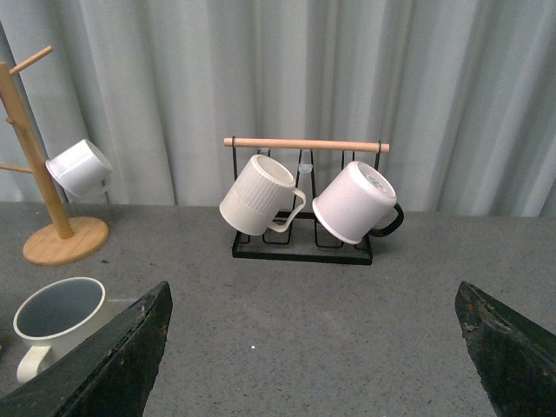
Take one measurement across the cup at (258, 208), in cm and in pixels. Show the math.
Actual size ≈ 11.5 cm
Endpoints: (243, 232), (286, 168)
Apparent size = sqrt((286 - 243)^2 + (232 - 168)^2) = 77 px
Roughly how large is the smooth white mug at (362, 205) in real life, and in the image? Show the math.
Actual size ≈ 10.8 cm
Endpoints: (333, 235), (387, 181)
Apparent size = sqrt((387 - 333)^2 + (235 - 181)^2) = 76 px
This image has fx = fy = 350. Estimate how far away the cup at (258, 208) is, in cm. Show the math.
Depth = focal length * actual size / apparent size = 350 * 11.5 / 77 = 52.3 cm
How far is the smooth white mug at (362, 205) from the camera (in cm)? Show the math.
Depth = focal length * actual size / apparent size = 350 * 10.8 / 76 = 49.7 cm
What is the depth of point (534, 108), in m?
0.598
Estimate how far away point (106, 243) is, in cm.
59.7
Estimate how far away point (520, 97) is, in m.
0.571
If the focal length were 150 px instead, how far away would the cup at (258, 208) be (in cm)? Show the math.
Depth = focal length * actual size / apparent size = 150 * 11.5 / 77 = 22.4 cm
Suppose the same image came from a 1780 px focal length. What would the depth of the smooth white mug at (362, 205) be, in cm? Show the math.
Depth = focal length * actual size / apparent size = 1780 * 10.8 / 76 = 252.9 cm
